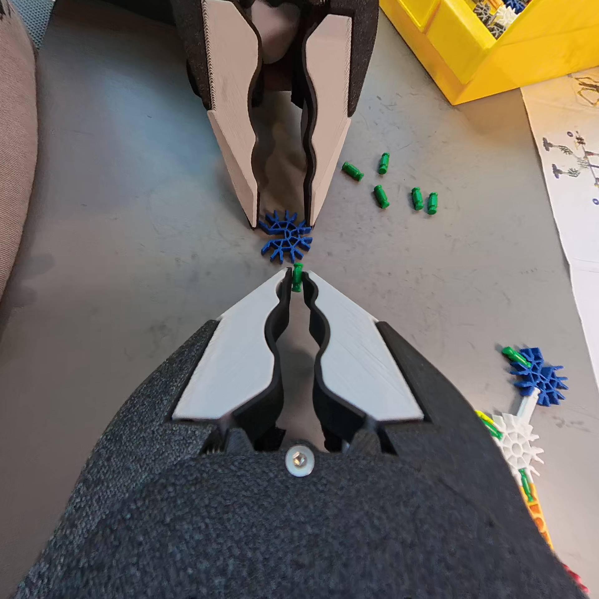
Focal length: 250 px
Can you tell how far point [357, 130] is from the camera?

about 0.210 meters

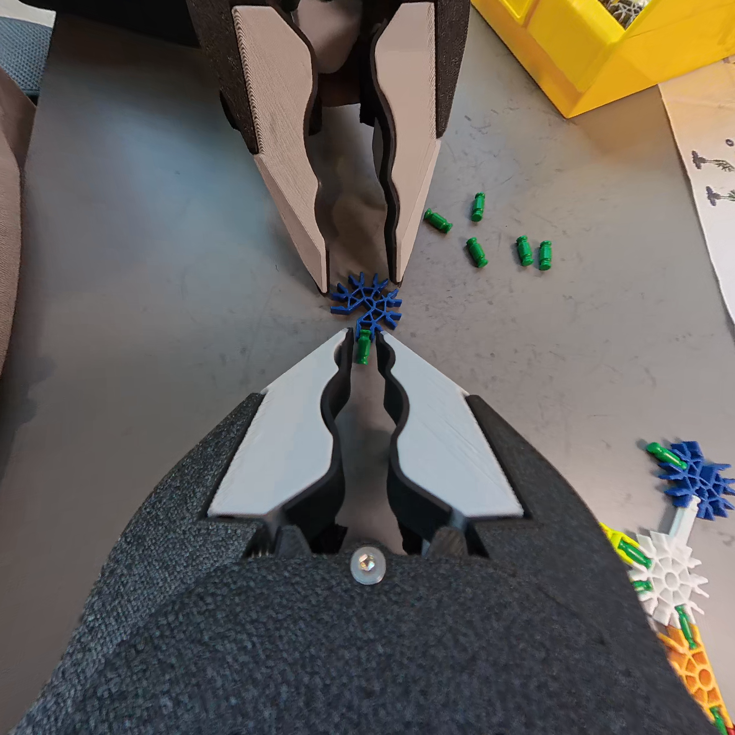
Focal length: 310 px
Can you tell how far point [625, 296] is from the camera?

about 0.188 meters

